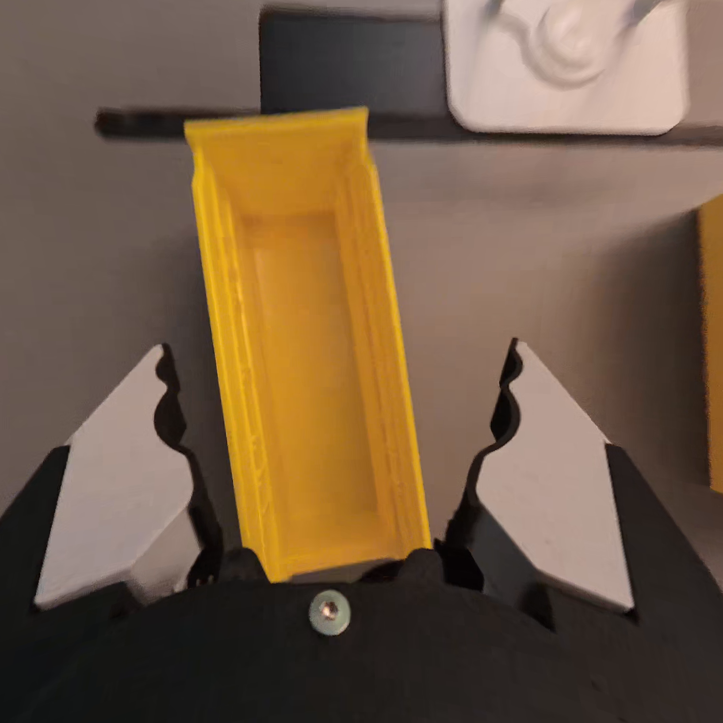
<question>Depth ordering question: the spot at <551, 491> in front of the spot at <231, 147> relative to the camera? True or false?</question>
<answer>true</answer>
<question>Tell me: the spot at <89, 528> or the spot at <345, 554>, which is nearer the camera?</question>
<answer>the spot at <89, 528></answer>
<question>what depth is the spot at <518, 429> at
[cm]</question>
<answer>8.8 cm</answer>
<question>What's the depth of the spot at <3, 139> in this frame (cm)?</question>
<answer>27.5 cm</answer>
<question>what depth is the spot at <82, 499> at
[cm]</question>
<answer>6.7 cm</answer>
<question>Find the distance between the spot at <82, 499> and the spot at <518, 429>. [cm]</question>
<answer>9.6 cm</answer>
